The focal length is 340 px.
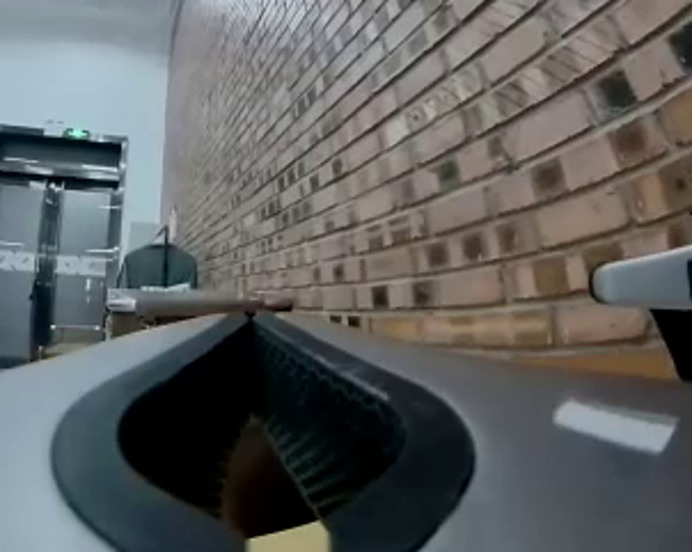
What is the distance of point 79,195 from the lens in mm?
3358

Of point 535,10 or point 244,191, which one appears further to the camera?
point 244,191

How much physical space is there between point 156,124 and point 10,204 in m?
2.229

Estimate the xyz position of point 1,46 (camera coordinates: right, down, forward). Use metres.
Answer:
(-4.559, -2.761, 2.384)

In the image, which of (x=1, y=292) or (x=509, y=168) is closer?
(x=509, y=168)

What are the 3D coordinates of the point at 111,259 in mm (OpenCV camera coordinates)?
(-2786, -30, 3626)

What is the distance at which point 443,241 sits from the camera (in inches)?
23.46

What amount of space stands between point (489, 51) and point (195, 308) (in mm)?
711

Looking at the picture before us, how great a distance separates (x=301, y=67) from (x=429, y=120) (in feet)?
1.806

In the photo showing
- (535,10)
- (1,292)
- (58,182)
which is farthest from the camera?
(58,182)

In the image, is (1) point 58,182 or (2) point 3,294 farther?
(1) point 58,182

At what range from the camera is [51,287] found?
3201 mm

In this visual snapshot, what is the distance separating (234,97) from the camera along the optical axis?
1421 millimetres

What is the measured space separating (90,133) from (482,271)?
4700 mm

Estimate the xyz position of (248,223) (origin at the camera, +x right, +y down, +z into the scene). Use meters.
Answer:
(-0.378, -0.197, 1.326)

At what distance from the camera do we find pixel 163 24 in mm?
3841

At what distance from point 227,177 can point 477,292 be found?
1331 millimetres

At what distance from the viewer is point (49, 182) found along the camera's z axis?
3107mm

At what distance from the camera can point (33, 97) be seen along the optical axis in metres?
2.799

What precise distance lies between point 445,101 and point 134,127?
4591 mm

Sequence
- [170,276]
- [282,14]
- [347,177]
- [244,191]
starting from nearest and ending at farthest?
[347,177] < [282,14] < [244,191] < [170,276]

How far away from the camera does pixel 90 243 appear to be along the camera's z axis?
3.473 m

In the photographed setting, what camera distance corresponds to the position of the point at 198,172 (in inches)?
81.69
